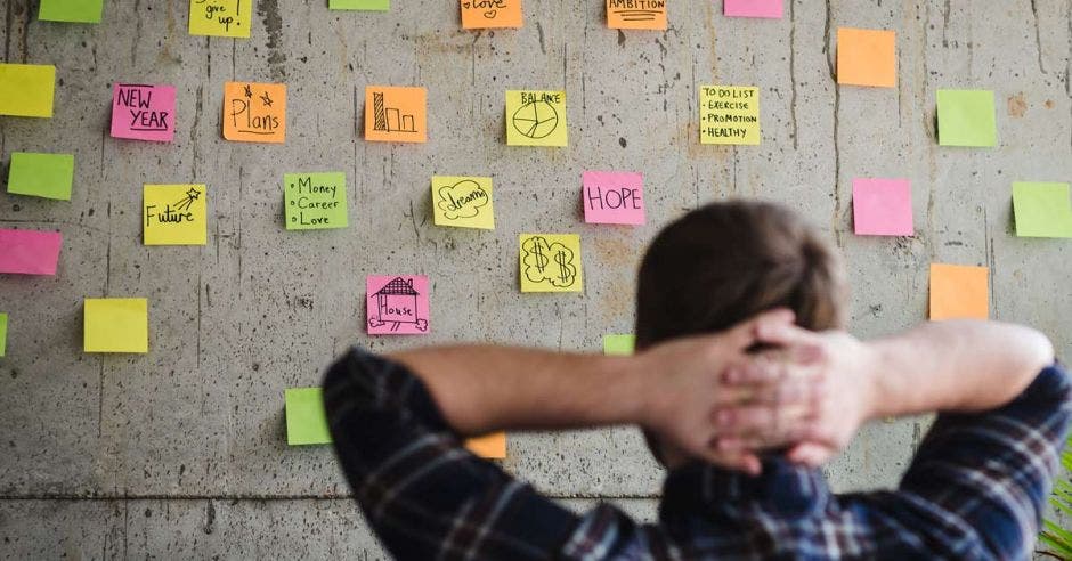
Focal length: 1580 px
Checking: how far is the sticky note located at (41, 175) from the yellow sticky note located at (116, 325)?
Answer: 0.20 m.
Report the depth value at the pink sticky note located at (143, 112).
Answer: 1.88 m.
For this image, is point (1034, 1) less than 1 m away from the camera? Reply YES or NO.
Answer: NO.
